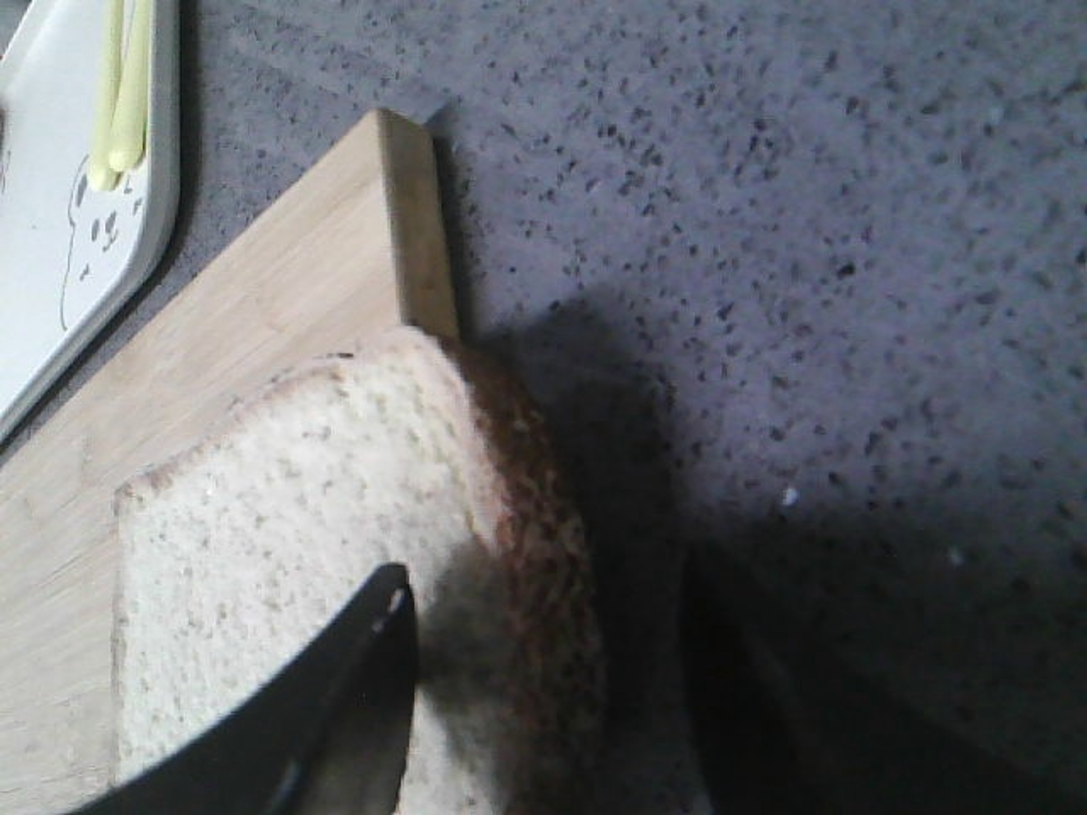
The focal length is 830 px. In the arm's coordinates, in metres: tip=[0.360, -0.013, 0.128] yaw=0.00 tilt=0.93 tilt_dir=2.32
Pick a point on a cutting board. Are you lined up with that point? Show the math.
Cutting board: at (345, 262)
Spot straight below the gripper: (559, 617)
Offset right in the picture ≈ -0.076 m
Offset up in the picture ≈ 0.081 m
Picture right, in the arm's axes = (cos(yaw), sin(yaw)) = (cos(0.00), sin(0.00)) = (1.000, 0.000)
Picture up, in the arm's axes = (-sin(yaw), cos(yaw)) = (0.000, 1.000)
Move = offset right · picture right + offset up · picture up = -0.076 · (1.000, 0.000) + 0.081 · (0.000, 1.000) = (-0.076, 0.081) m
Goal = tip + move = (0.360, -0.013) + (-0.076, 0.081) = (0.284, 0.068) m
Distance to move = √((-0.076)² + 0.081²) = 0.111 m
Lined up (within 0.02 m)? 0.111 ≥ 0.02, so no
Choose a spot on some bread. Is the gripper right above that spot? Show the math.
Bread: at (405, 454)
Spot straight below the gripper: (559, 617)
Offset right in the picture ≈ -0.028 m
Offset up in the picture ≈ 0.026 m
Picture right, in the arm's axes = (cos(yaw), sin(yaw)) = (cos(0.00), sin(0.00)) = (1.000, 0.000)
Picture up, in the arm's axes = (-sin(yaw), cos(yaw)) = (0.000, 1.000)
Move = offset right · picture right + offset up · picture up = -0.028 · (1.000, 0.000) + 0.026 · (0.000, 1.000) = (-0.028, 0.026) m
Goal = tip + move = (0.360, -0.013) + (-0.028, 0.026) = (0.332, 0.013) m
Distance to move = √((-0.028)² + 0.026²) = 0.038 m
Lined up (within 0.02 m)? 0.038 ≥ 0.02, so no
